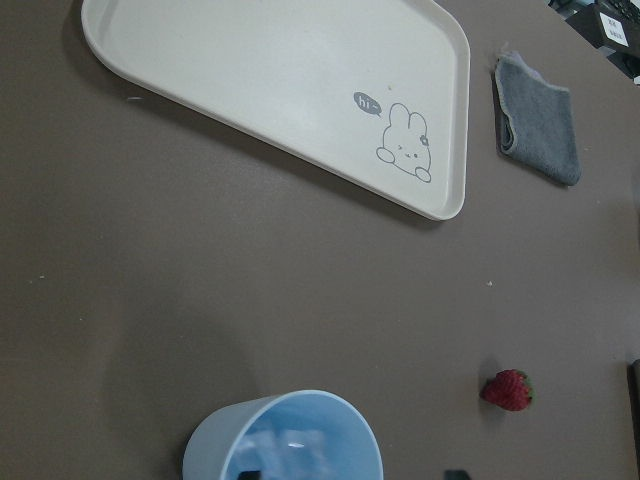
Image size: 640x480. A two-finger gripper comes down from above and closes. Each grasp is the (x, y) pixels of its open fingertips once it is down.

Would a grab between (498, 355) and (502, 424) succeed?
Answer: Yes

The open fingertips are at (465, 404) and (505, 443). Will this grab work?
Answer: No

